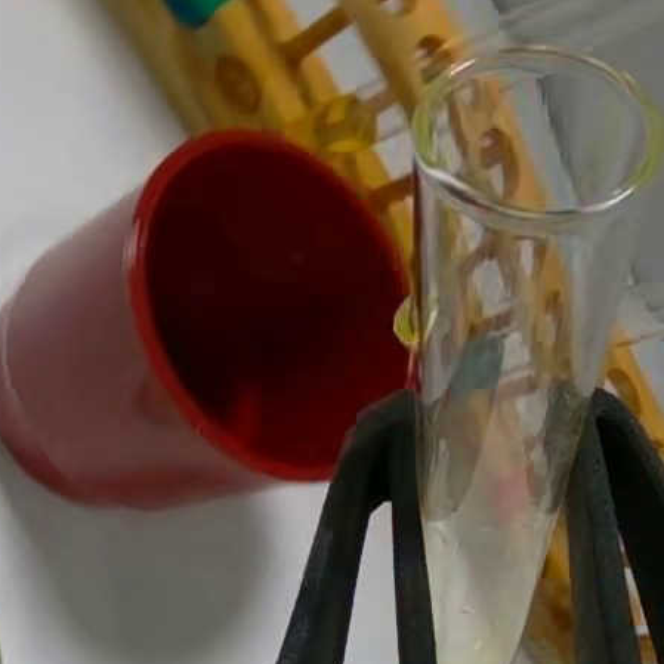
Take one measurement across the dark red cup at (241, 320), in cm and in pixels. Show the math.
True span ~ 11.0 cm
Edge pixels: (39, 481), (374, 215)
Span in pixels = sqrt((374 - 39)**2 + (481 - 215)**2) = 428 px
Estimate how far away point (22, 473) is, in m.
0.26
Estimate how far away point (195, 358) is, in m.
0.29
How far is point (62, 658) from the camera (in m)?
0.26
